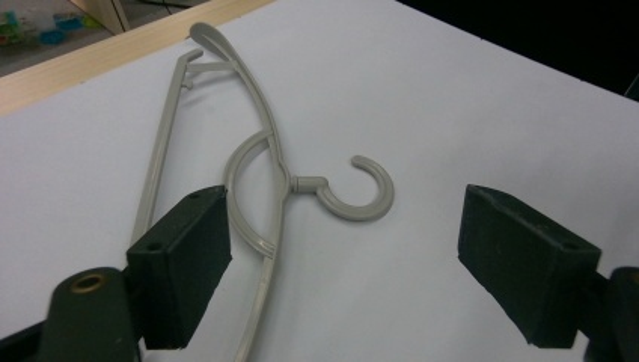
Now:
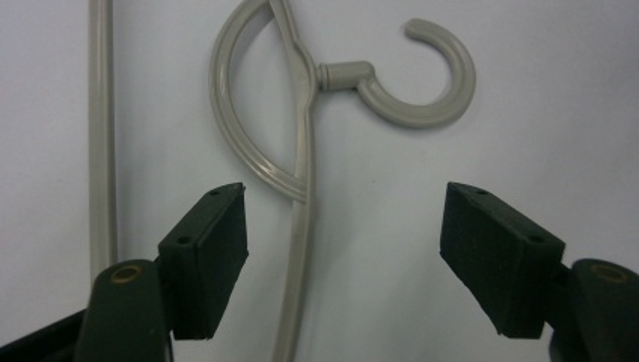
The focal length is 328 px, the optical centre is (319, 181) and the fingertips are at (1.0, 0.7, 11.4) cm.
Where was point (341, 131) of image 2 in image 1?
[303, 219]
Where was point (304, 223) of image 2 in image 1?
[269, 271]
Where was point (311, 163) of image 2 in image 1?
[279, 232]
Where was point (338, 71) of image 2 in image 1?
[304, 181]
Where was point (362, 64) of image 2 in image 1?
[320, 178]
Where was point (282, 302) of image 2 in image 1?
[244, 330]
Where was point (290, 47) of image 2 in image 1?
[276, 164]
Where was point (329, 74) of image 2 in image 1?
[298, 182]
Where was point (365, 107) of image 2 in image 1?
[321, 205]
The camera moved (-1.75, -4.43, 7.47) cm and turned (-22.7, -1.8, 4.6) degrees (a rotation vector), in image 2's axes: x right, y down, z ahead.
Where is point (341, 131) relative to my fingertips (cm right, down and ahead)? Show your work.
In image 1: (303, 219)
Lens distortion: small
Without the rotation = (303, 219) rotated by (22.7, 1.8, -4.6) degrees = (311, 87)
Shift in y = 87 − 131 = -44 px
Pixels from centre = 87 − 181 = -94 px
Depth = (focal length × move down − pixels from centre × move ahead) ÷ shift = (328 × (-4.43) − (-94) × 7.47) ÷ (-44) = (-1453.04 − (-702.18)) ÷ (-44) = -750.86 ÷ (-44) = 17.1 cm
Right of the camera = (x − centre x) × depth ÷ focal length = (341 − 319) × 17.1 ÷ 328 = 1.1 cm
Down from the camera = (y − centre y) × depth ÷ focal length = (131 − 181) × 17.1 ÷ 328 = -2.6 cm
From the fingertips = (right, down, depth) − fingertips = (1.1, -2.6, 17.1) − (1.0, 0.7, 11.4) = (0.1, -3.3, 5.7) cm
Is that point where the fingertips would close? no
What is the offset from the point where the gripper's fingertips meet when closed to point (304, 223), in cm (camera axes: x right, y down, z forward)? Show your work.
In image 1: (269, 271)
Lens distortion: small
Without the rotation = (269, 271) rotated by (22.7, 1.8, -4.6) degrees = (283, 142)
Shift in y = 142 − 223 = -81 px
Pixels from centre = 142 − 181 = -39 px
Depth = (focal length × move down − pixels from centre × move ahead) ÷ shift = (328 × (-4.43) − (-39) × 7.47) ÷ (-81) = (-1453.04 − (-291.33)) ÷ (-81) = -1161.71 ÷ (-81) = 14.3 cm
Right of the camera = (x − centre x) × depth ÷ focal length = (304 − 319) × 14.3 ÷ 328 = -0.7 cm
Down from the camera = (y − centre y) × depth ÷ focal length = (223 − 181) × 14.3 ÷ 328 = 1.8 cm
From the fingertips = (right, down, depth) − fingertips = (-0.7, 1.8, 14.3) − (1.0, 0.7, 11.4) = (-1.7, 1.1, 2.9) cm
Is that point where the fingertips would close? no
